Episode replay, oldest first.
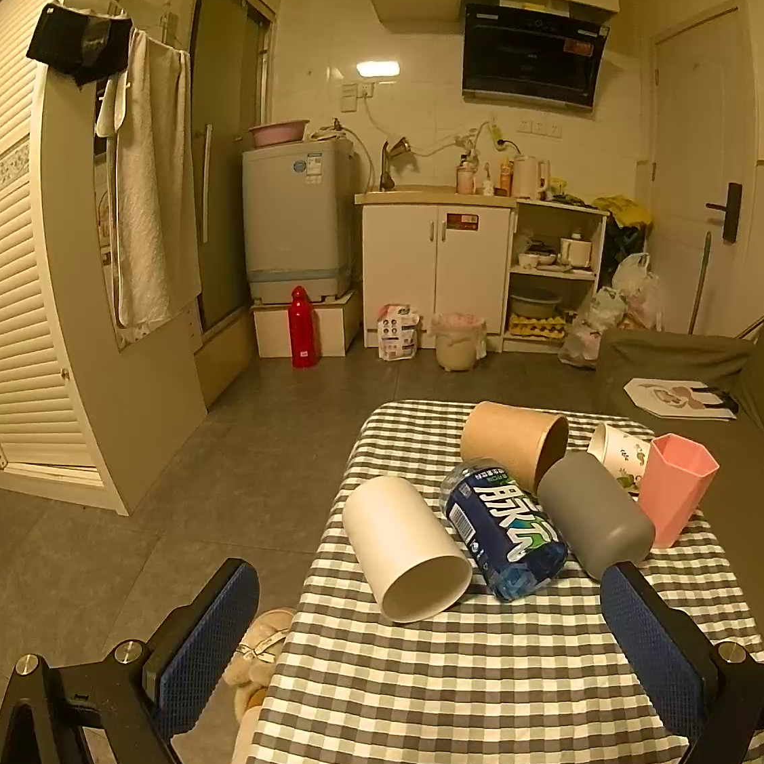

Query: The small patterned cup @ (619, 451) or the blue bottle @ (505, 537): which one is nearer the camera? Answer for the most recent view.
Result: the blue bottle
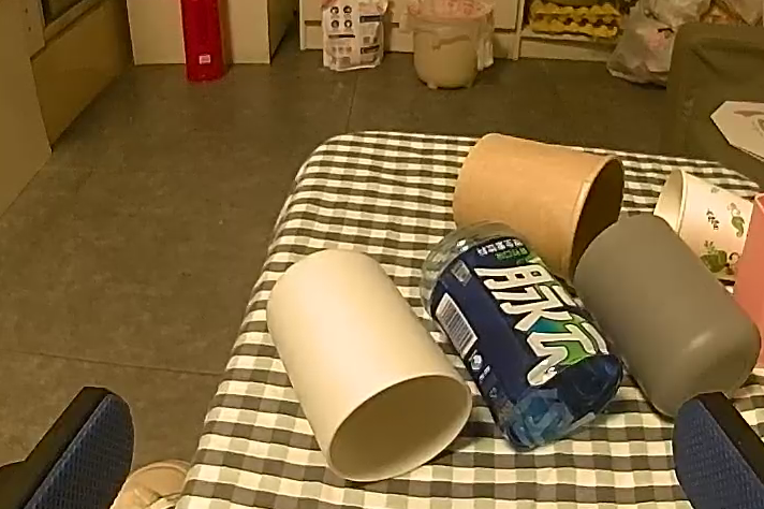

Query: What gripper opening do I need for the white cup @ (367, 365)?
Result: 6.6 centimetres
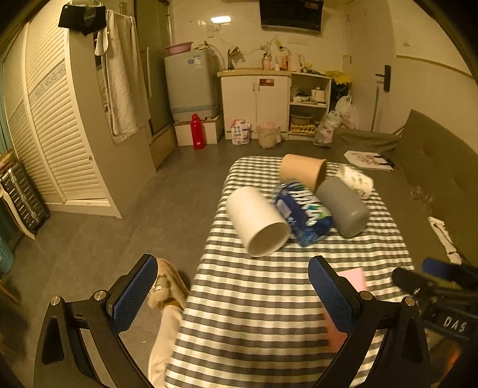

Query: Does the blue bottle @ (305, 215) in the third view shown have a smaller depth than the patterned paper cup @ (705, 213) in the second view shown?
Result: yes
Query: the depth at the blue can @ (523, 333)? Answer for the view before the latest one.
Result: 29.1 centimetres
